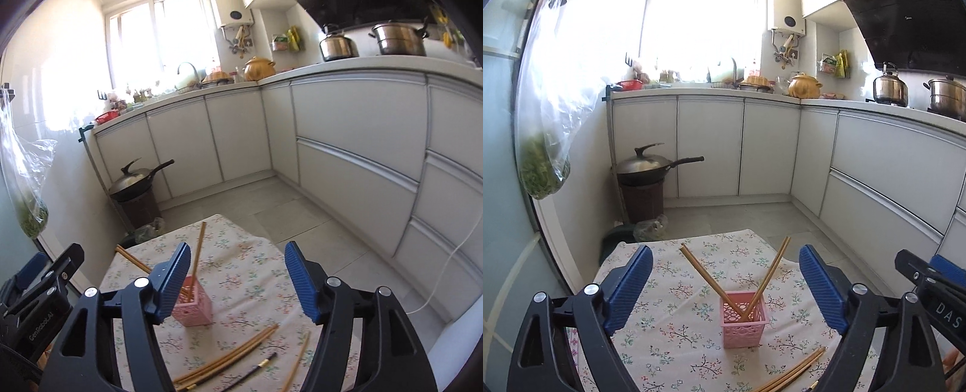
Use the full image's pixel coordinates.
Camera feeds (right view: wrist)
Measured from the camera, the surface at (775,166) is 1402 mm away.
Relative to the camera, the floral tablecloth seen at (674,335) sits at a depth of 337 mm.
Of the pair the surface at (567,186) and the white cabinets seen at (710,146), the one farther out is the white cabinets seen at (710,146).
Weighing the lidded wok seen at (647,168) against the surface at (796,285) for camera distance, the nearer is the surface at (796,285).
